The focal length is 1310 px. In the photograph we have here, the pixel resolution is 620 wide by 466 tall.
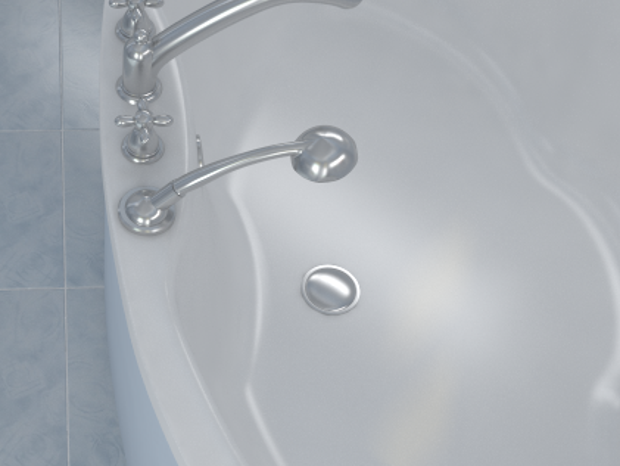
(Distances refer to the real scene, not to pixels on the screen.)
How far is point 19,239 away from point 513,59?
949mm

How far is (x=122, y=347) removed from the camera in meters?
1.76

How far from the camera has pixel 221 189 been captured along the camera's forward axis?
7.27ft

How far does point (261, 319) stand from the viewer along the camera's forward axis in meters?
2.08

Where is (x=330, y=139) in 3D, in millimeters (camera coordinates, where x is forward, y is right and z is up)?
(1567, 23, 111)

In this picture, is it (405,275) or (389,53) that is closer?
(405,275)

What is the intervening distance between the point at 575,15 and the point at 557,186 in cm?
29

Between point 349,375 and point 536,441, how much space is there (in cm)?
30

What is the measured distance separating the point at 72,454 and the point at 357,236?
0.61 m

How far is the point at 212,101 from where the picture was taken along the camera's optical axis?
2.27 m

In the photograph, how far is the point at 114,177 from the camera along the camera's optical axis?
1669mm

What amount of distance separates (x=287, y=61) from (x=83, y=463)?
34.5 inches

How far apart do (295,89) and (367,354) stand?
0.56 m

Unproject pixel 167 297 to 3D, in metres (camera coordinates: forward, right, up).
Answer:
(1.58, -0.17, -0.08)

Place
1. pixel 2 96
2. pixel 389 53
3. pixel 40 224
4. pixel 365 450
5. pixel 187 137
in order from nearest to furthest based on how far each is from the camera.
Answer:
pixel 187 137 < pixel 365 450 < pixel 40 224 < pixel 2 96 < pixel 389 53

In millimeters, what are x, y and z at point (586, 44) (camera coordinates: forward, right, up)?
(2296, 468, 319)

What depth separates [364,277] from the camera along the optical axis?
2.15m

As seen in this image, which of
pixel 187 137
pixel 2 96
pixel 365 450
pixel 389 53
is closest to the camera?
pixel 187 137

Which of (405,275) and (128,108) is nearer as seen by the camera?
(128,108)

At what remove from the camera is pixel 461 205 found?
7.44 feet

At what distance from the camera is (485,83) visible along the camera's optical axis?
2436 mm

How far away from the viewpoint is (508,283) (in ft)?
7.17
